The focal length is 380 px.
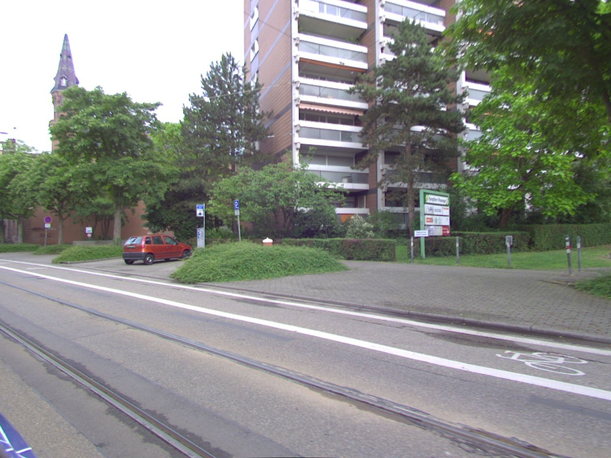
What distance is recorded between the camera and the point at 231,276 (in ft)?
39.7

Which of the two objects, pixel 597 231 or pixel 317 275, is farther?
pixel 597 231

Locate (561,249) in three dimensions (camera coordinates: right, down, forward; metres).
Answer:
(13.07, 0.99, 19.83)

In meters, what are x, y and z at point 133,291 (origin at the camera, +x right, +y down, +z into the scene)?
(-4.58, 1.62, 10.03)

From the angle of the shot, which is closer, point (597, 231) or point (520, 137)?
point (520, 137)

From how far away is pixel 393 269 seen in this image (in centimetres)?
1344

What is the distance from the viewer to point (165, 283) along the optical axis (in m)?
12.2

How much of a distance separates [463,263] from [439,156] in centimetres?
929

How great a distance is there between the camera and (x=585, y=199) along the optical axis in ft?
59.9

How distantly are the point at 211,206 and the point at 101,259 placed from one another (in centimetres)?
732

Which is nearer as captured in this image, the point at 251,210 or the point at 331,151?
the point at 251,210

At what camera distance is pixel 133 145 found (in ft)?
79.0

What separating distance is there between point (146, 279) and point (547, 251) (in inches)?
735

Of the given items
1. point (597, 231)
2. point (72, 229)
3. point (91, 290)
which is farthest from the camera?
point (72, 229)

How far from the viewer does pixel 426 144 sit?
22953 millimetres

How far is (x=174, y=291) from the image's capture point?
33.7ft

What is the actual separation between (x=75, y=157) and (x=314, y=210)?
15.0 meters

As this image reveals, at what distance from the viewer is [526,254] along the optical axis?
17.7 m

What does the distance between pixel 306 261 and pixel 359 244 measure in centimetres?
436

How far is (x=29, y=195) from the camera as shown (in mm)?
29512

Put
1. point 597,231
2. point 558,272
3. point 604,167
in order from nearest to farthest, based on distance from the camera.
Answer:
point 558,272 → point 604,167 → point 597,231

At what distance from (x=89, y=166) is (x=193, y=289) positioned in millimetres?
15549

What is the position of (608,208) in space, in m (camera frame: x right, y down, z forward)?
(15.78, -1.03, 20.28)
